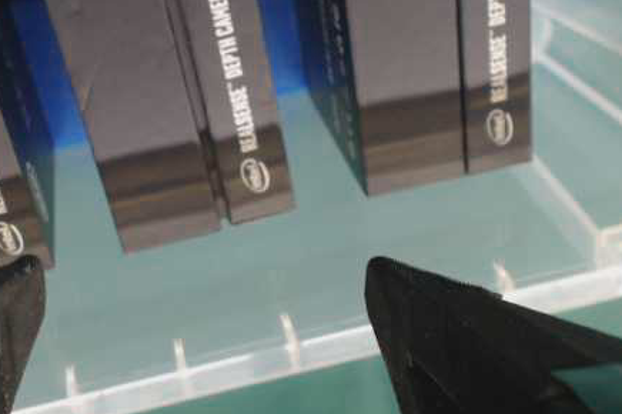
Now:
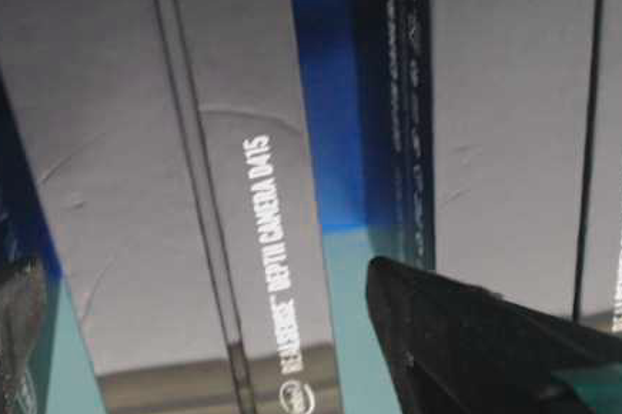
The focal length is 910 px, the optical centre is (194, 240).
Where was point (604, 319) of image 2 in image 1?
[484, 91]
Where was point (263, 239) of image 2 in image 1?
[218, 33]
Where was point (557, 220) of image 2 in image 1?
[439, 6]
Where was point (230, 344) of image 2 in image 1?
[200, 131]
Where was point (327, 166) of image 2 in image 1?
[270, 30]
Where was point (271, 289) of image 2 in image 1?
[228, 76]
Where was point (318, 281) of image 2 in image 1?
[263, 70]
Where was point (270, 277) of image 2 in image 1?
[226, 66]
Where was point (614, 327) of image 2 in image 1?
[492, 98]
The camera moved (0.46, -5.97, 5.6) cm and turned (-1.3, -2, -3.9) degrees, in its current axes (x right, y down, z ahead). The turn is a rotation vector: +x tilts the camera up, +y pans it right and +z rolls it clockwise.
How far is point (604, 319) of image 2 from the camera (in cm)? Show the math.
In image 1: (484, 91)
Lens distortion: small
With the camera's turn undone = (484, 91) rotated by (1.3, 2, 3.9) degrees = (531, 89)
Disparity in y = 89 − 319 = -230 px
Pixels from centre = 89 − 240 = -151 px
Depth = (focal length × move down − pixels from centre × move ahead) / disparity = (910 × (-5.97) − (-151) × 5.6) / (-230) = (-5432.7 − (-845.6)) / (-230) = -4587.1 / (-230) = 19.9 cm
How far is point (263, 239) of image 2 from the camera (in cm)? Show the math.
In image 1: (218, 33)
Lens distortion: small
With the camera's turn undone = (218, 33) rotated by (1.3, 2, 3.9) degrees = (265, 14)
Disparity in y = 14 − 239 = -225 px
Pixels from centre = 14 − 240 = -226 px
Depth = (focal length × move down − pixels from centre × move ahead) / disparity = (910 × (-5.97) − (-226) × 5.6) / (-225) = (-5432.7 − (-1265.6)) / (-225) = -4167.1 / (-225) = 18.5 cm
